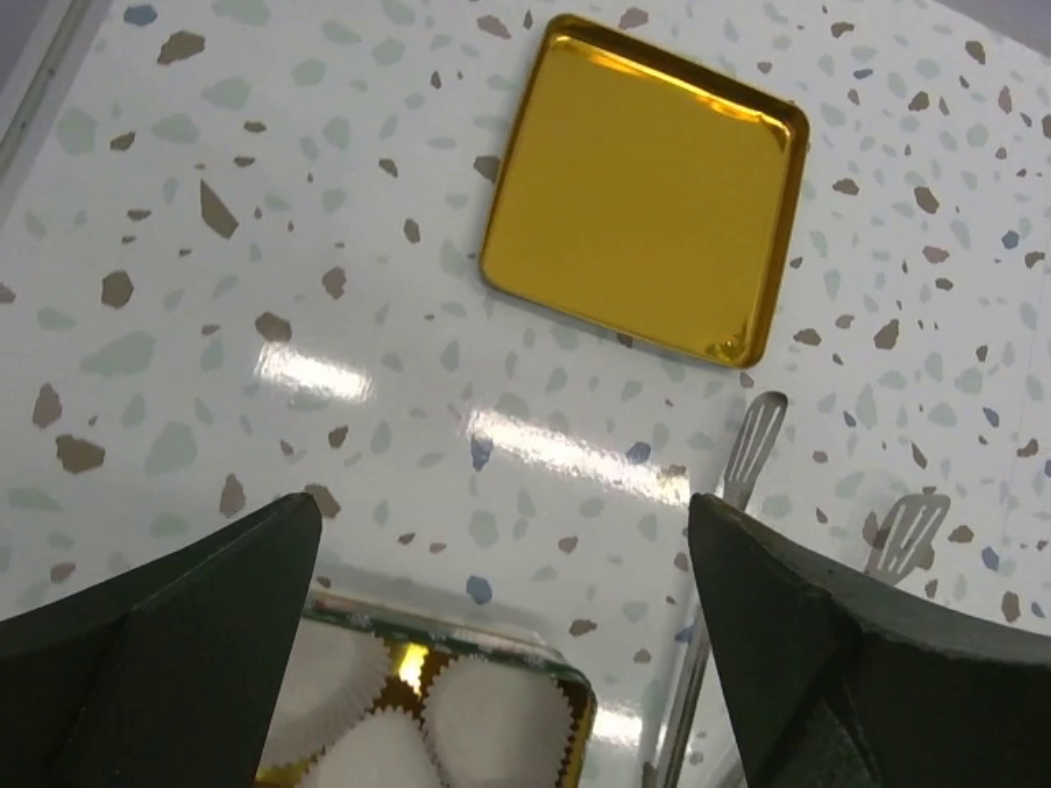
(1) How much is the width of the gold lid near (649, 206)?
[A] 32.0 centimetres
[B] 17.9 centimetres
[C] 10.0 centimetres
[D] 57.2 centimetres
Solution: B
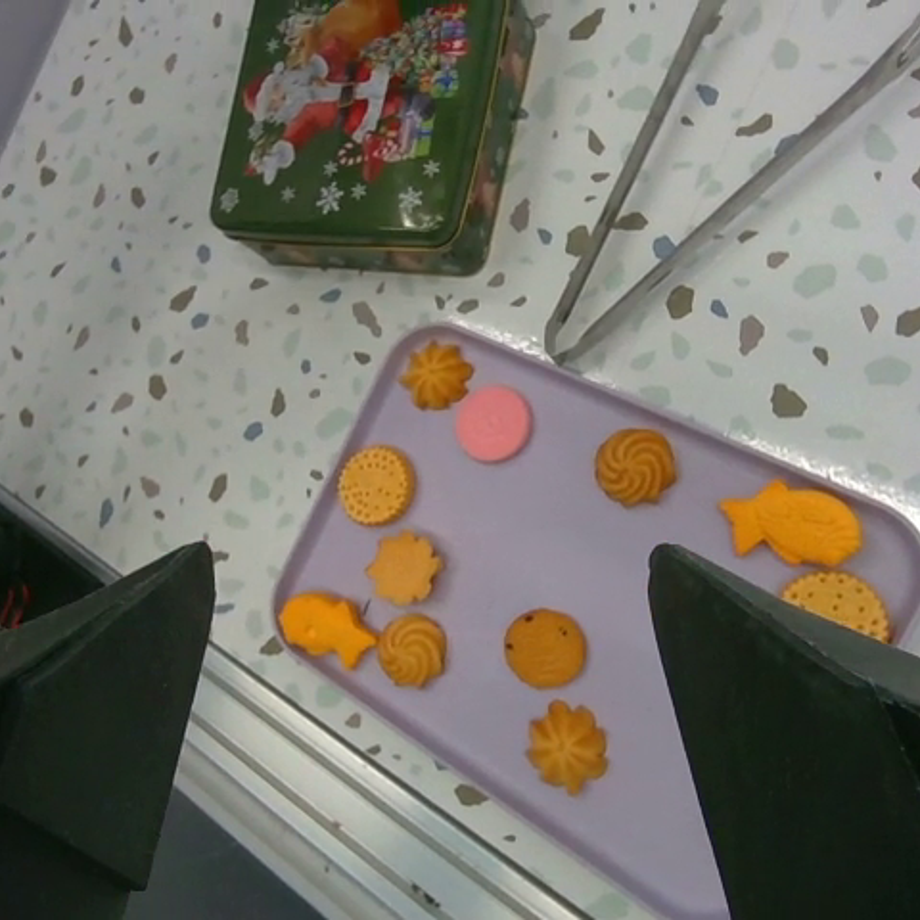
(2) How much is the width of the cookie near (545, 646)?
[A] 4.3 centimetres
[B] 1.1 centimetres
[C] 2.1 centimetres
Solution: A
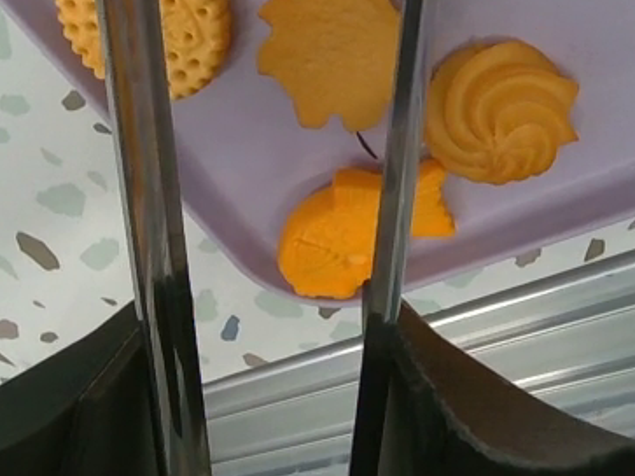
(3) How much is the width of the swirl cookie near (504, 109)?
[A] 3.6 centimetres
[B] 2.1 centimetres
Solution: A
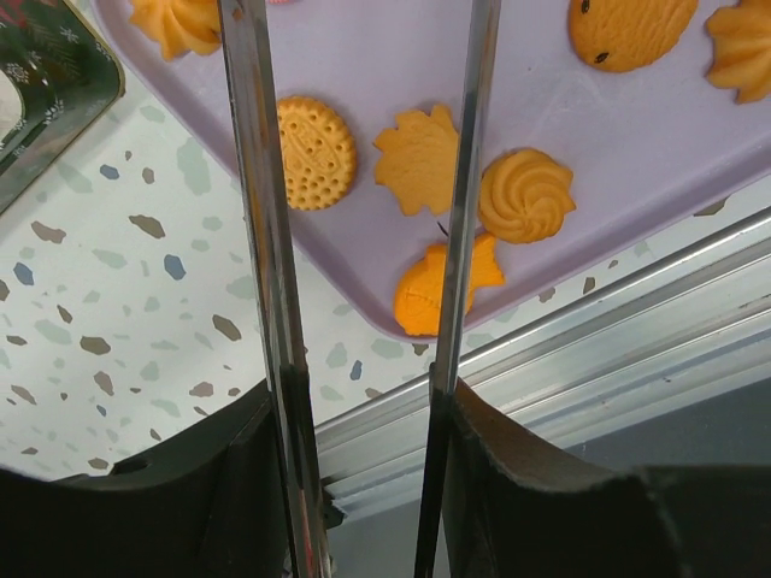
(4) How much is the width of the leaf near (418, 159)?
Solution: 3.1 centimetres
